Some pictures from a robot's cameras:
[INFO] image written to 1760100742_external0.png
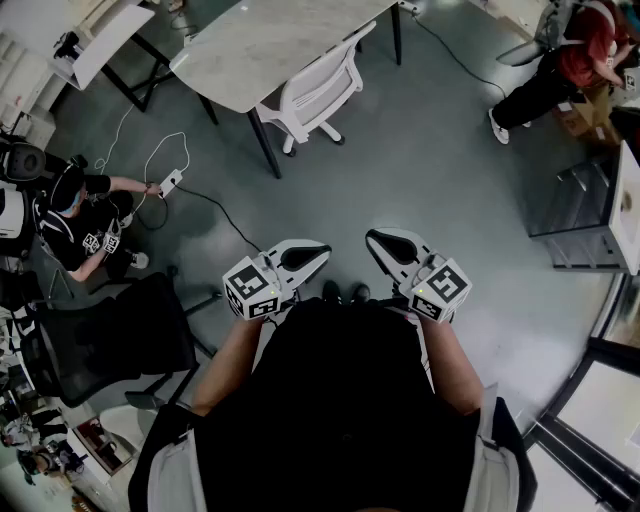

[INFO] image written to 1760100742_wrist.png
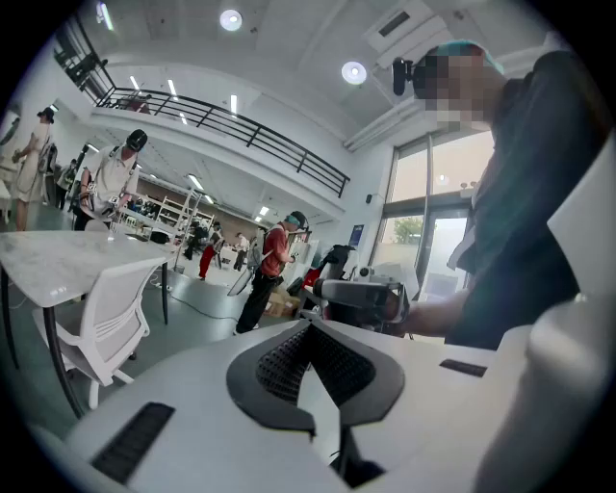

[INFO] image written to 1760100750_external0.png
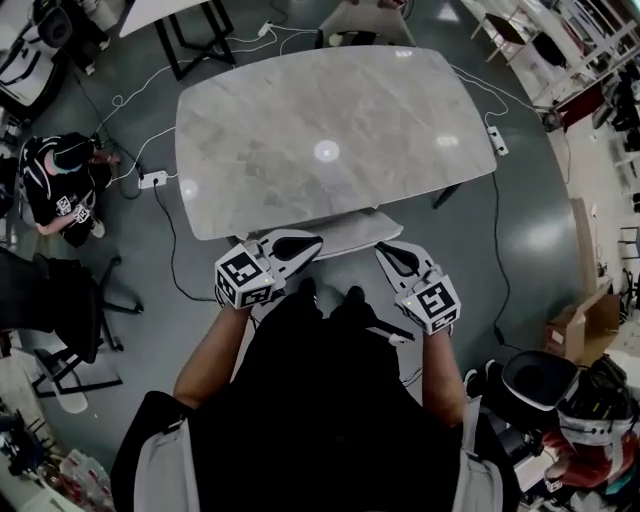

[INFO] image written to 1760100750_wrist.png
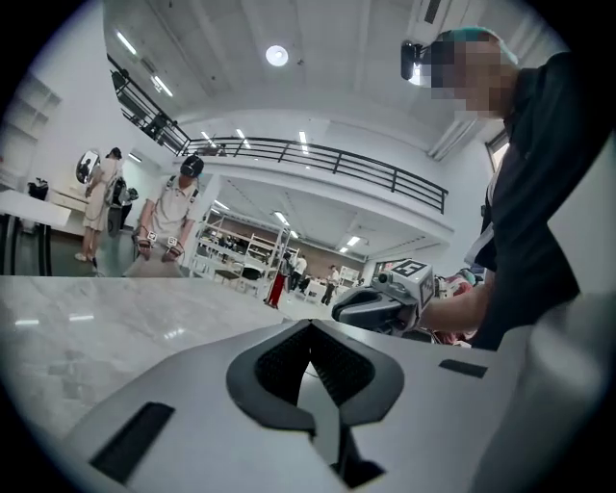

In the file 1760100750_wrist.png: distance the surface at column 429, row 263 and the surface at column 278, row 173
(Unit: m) 3.86 metres
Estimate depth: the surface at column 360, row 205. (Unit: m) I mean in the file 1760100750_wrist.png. 2.45 metres
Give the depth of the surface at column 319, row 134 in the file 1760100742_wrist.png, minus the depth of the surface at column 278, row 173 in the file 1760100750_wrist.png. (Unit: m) 0.76 metres
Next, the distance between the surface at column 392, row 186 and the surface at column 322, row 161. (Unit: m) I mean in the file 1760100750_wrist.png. 1.58 metres
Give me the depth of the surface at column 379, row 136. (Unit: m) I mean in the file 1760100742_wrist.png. 2.90 metres
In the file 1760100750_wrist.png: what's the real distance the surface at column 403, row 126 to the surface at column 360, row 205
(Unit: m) 2.66 metres
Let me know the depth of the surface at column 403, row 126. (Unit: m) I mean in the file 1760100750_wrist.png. 2.56 metres
